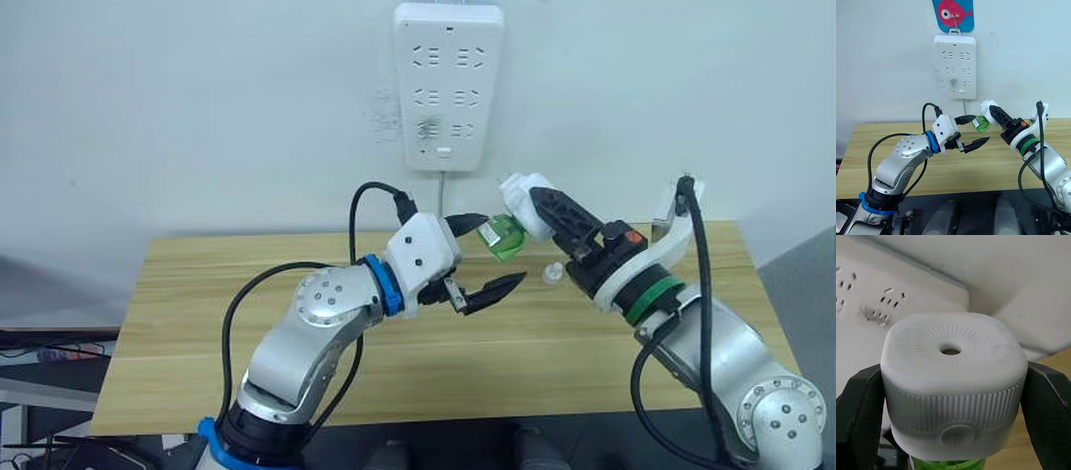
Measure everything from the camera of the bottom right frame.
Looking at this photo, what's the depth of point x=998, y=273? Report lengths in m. 0.206 m.
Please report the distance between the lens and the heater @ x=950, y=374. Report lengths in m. 0.078 m.
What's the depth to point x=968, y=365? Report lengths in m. 0.082 m.
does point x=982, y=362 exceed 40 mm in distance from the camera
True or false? True.
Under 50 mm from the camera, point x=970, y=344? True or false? False.
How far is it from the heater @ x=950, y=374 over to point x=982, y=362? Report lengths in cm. 1.3 cm.
